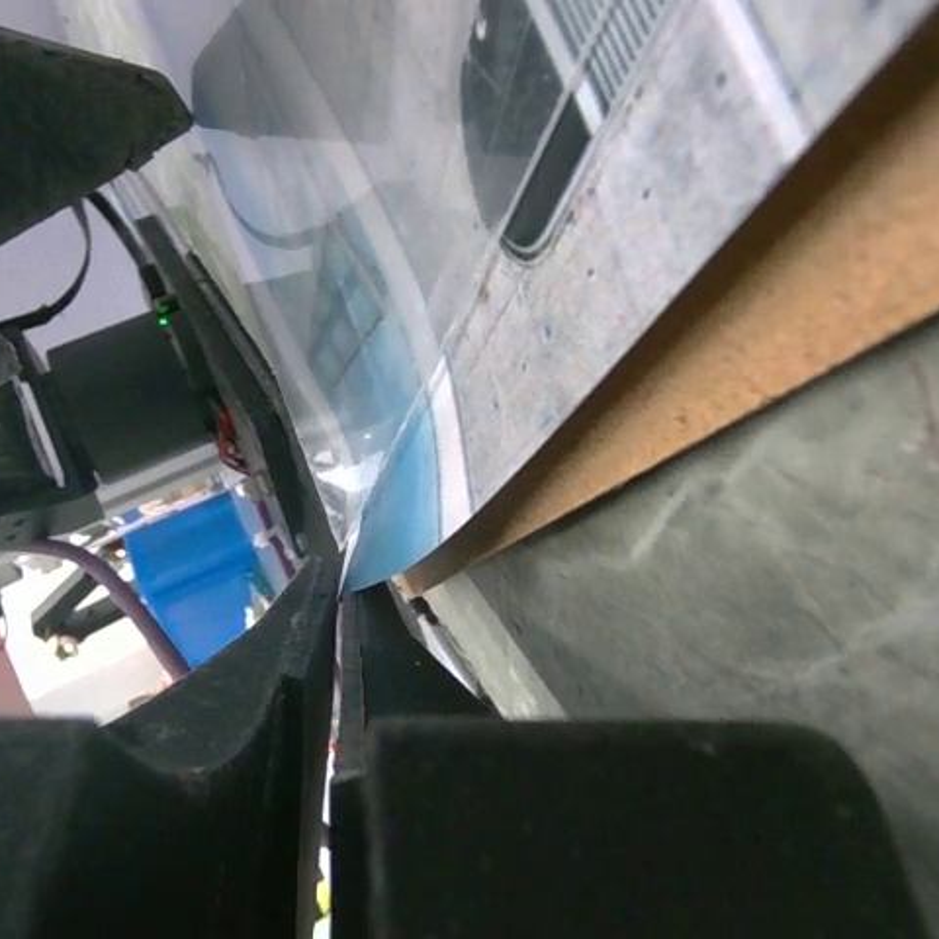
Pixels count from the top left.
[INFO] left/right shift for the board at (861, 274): 0.029 meters to the right
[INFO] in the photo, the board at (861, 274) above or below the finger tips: above
